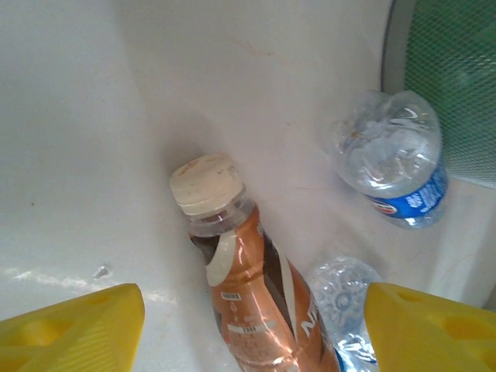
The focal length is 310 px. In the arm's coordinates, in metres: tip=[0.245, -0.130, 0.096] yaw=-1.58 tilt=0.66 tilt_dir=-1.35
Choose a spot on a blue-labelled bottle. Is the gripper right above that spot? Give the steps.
Blue-labelled bottle: at (384, 149)
Going straight down, the gripper lands at: (158, 218)
Gap right in the picture: about 0.113 m
Gap up in the picture: about 0.028 m
Picture right, in the arm's axes = (cos(yaw), sin(yaw)) = (cos(-1.58), sin(-1.58)) = (-0.009, -1.000)
Picture up, in the arm's axes = (-sin(yaw), cos(yaw)) = (1.000, -0.009)
Move = gap right * picture right + gap up * picture up = 0.113 * (-0.009, -1.000) + 0.028 * (1.000, -0.009) = (0.027, -0.113) m
Target = tip + move = (0.245, -0.130) + (0.027, -0.113) = (0.272, -0.243) m
Distance to move = sqrt(0.027^2 + (-0.113)^2) = 0.116 m
Lined up (within 0.02 m)? 0.116 >= 0.02, so no
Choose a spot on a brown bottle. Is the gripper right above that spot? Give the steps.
Brown bottle: at (269, 322)
Going straight down, the gripper lands at: (158, 218)
Gap right in the picture: about 0.031 m
Gap up in the picture: about -0.048 m
Picture right, in the arm's axes = (cos(yaw), sin(yaw)) = (cos(-1.58), sin(-1.58)) = (-0.009, -1.000)
Picture up, in the arm's axes = (-sin(yaw), cos(yaw)) = (1.000, -0.009)
Move = gap right * picture right + gap up * picture up = 0.031 * (-0.009, -1.000) + (-0.048) * (1.000, -0.009) = (-0.048, -0.031) m
Target = tip + move = (0.245, -0.130) + (-0.048, -0.031) = (0.197, -0.161) m
Distance to move = sqrt((-0.048)^2 + (-0.031)^2) = 0.057 m
Lined up (within 0.02 m)? 0.057 >= 0.02, so no
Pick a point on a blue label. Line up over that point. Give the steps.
Blue label: at (415, 204)
Going straight down, the gripper lands at: (158, 218)
Gap right in the picture: about 0.154 m
Gap up in the picture: about -0.015 m (measured in the arm's xy plane; from this camera angle, the point appears above the landing spot)
Picture right, in the arm's axes = (cos(yaw), sin(yaw)) = (cos(-1.58), sin(-1.58)) = (-0.009, -1.000)
Picture up, in the arm's axes = (-sin(yaw), cos(yaw)) = (1.000, -0.009)
Move = gap right * picture right + gap up * picture up = 0.154 * (-0.009, -1.000) + (-0.015) * (1.000, -0.009) = (-0.016, -0.154) m
Target = tip + move = (0.245, -0.130) + (-0.016, -0.154) = (0.229, -0.284) m
Distance to move = sqrt((-0.016)^2 + (-0.154)^2) = 0.155 m
Lined up before the move (within 0.02 m)? 0.155 >= 0.02, so no
